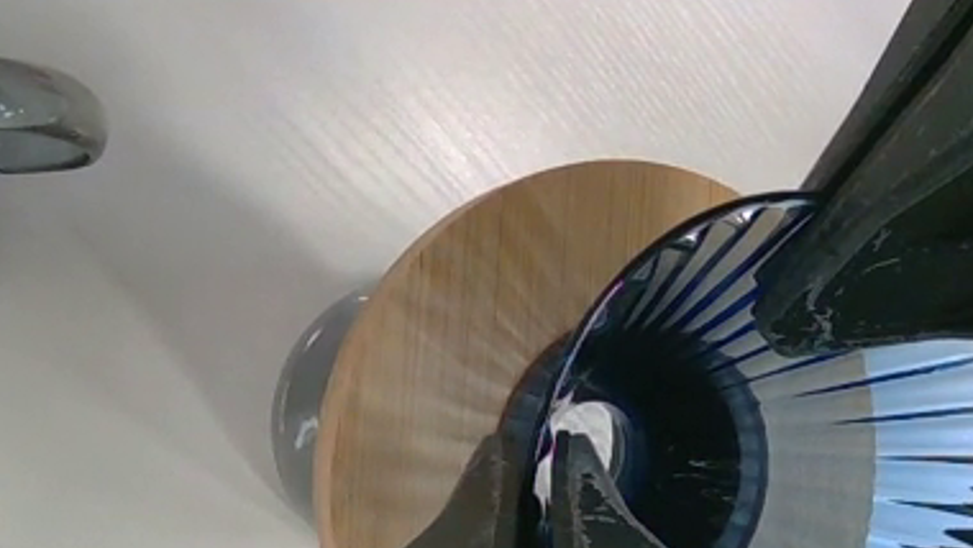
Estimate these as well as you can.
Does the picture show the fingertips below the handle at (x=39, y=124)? Yes.
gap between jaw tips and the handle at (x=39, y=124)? About 13.3 cm.
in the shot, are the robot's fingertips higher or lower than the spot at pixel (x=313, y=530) Higher.
